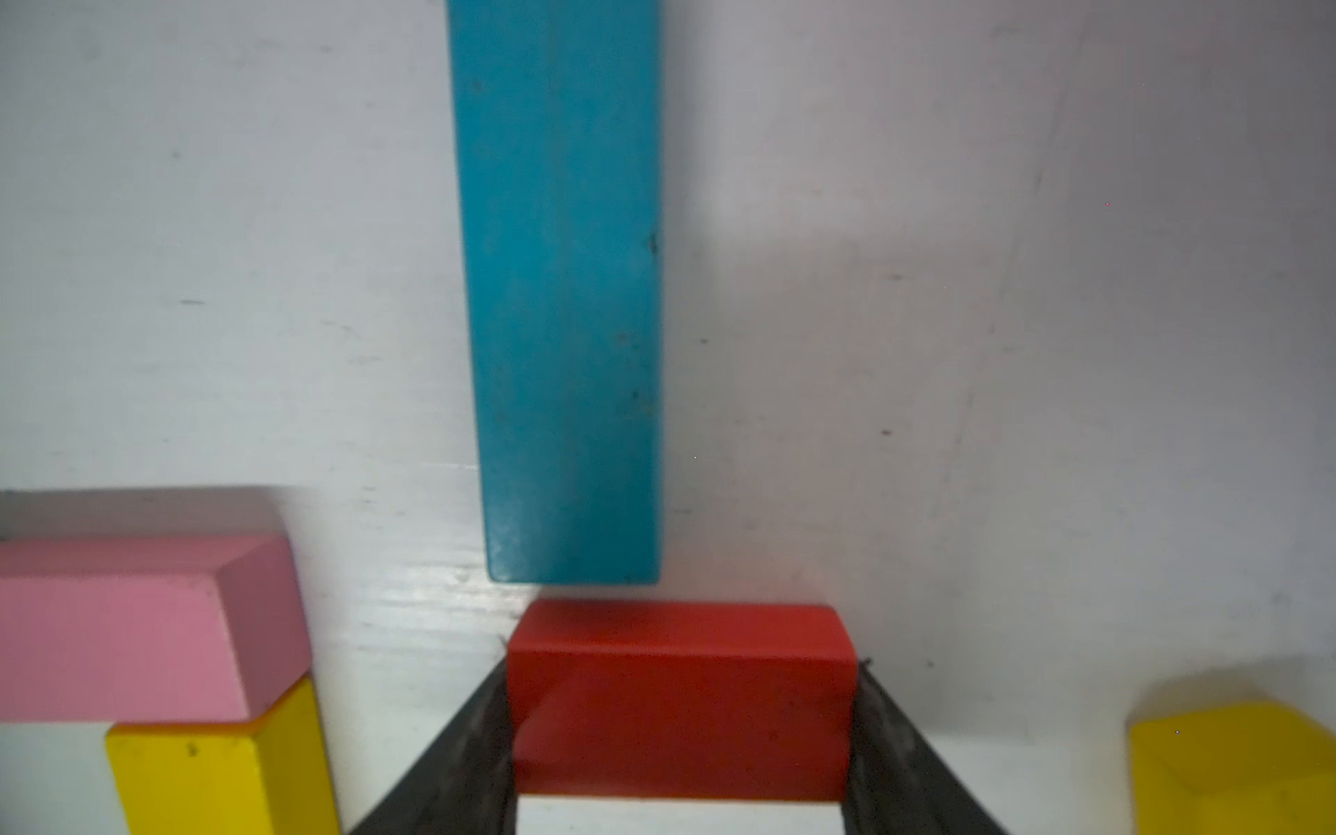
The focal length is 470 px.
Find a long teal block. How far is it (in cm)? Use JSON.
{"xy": [564, 289], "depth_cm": 6.8}
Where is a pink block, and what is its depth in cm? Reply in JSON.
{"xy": [129, 629], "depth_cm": 8.1}
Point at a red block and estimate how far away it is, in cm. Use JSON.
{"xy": [680, 693], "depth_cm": 7.6}
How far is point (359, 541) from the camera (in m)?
0.09
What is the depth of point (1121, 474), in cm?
8.5
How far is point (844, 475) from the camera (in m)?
0.09
